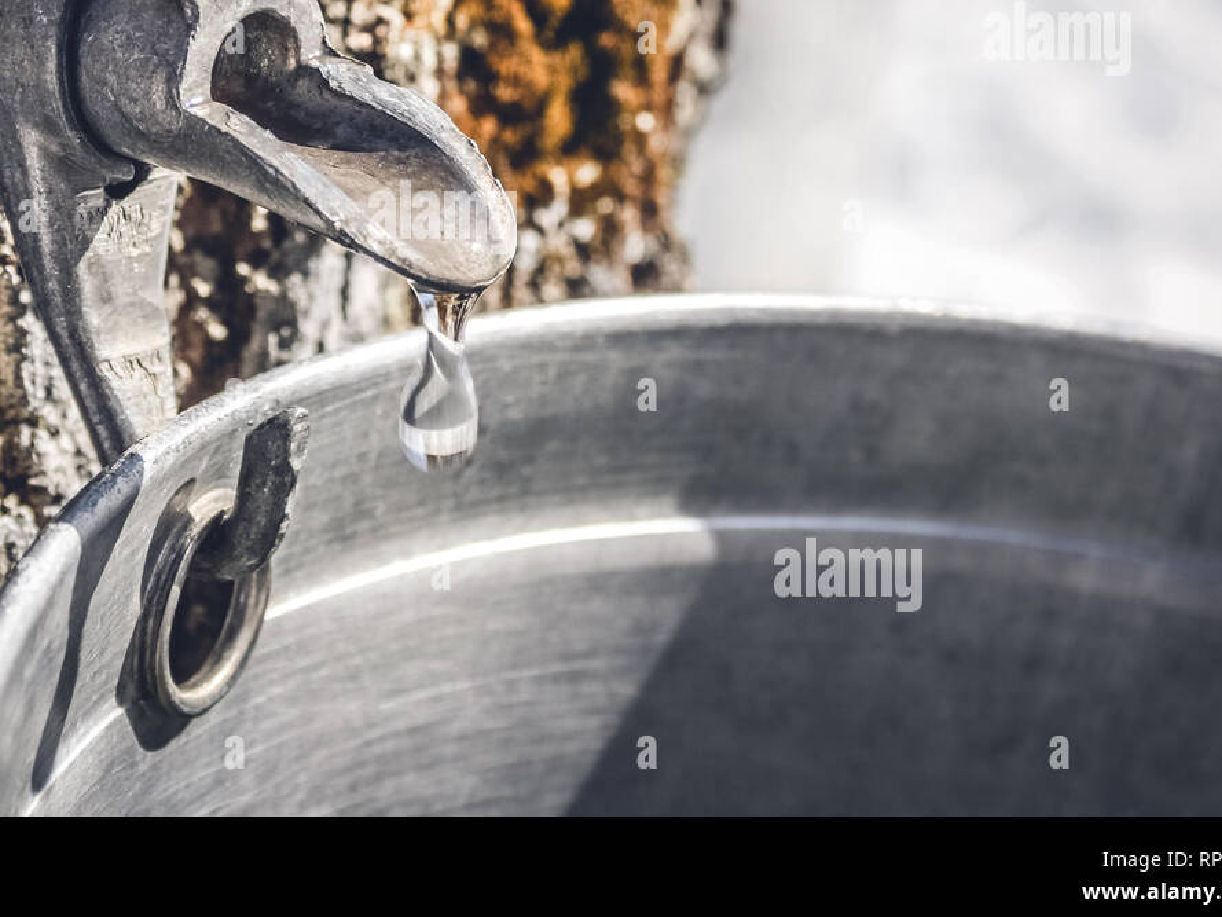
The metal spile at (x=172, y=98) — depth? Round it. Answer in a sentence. The metal spile at (x=172, y=98) lies at roughly 16 cm from the camera.
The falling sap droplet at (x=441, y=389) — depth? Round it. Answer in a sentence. The falling sap droplet at (x=441, y=389) lies at roughly 17 cm from the camera.
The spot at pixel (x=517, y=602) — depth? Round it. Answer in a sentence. The spot at pixel (x=517, y=602) lies at roughly 20 cm from the camera.
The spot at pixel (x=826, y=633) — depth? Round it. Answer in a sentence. The spot at pixel (x=826, y=633) lies at roughly 21 cm from the camera.
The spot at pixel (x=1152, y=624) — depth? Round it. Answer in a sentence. The spot at pixel (x=1152, y=624) lies at roughly 21 cm from the camera.
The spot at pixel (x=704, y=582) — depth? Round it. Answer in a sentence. The spot at pixel (x=704, y=582) lies at roughly 21 cm from the camera.
